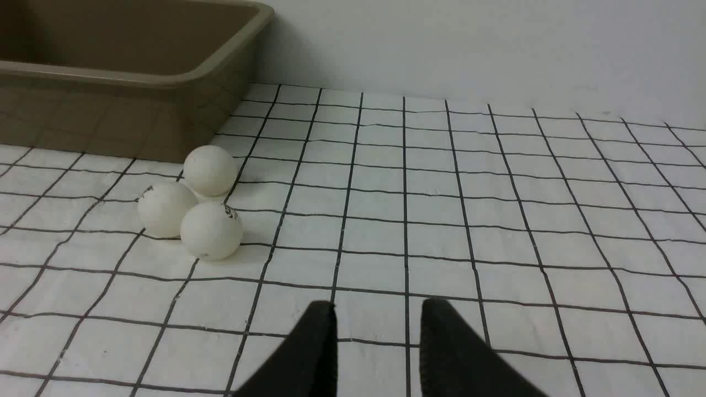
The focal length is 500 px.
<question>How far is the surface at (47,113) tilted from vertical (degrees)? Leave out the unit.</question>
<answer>14</answer>
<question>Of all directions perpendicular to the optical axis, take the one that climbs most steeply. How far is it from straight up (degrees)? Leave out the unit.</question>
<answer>36</answer>
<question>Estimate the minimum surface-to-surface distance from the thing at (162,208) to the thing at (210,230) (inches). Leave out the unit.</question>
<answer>0.6</answer>
